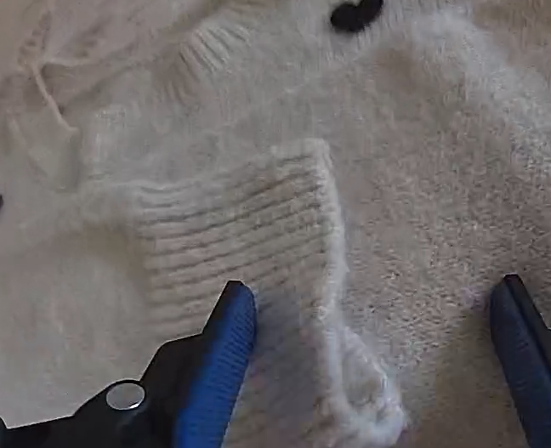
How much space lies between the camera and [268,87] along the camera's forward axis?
170 millimetres

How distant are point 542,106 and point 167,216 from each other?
0.114 meters

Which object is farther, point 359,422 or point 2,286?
point 2,286

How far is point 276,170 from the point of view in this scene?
0.146 meters

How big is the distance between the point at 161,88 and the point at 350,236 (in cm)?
12.3

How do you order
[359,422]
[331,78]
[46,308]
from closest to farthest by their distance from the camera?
[359,422] < [331,78] < [46,308]

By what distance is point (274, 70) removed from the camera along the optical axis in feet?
0.568

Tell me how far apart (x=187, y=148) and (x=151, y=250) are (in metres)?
0.040

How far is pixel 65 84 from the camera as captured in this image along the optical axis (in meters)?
0.284

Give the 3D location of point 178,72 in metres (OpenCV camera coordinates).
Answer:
(-0.041, -0.061, 0.209)

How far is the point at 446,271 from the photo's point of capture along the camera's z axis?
115 mm

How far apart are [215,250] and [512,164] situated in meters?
0.083

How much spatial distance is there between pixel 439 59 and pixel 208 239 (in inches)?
3.25

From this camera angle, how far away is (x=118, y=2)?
295 millimetres

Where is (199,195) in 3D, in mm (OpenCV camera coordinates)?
(-23, -9, 161)

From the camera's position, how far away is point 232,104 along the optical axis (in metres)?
0.178

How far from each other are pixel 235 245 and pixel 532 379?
8.8 centimetres

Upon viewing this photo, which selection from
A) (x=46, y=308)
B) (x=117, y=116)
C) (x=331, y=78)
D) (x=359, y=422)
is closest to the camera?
(x=359, y=422)

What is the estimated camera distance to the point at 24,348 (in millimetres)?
190

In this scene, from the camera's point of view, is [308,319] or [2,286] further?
[2,286]

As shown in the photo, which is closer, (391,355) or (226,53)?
(391,355)

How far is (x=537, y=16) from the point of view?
12.1 cm

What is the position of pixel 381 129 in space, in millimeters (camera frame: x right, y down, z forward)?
(28, -25, 137)
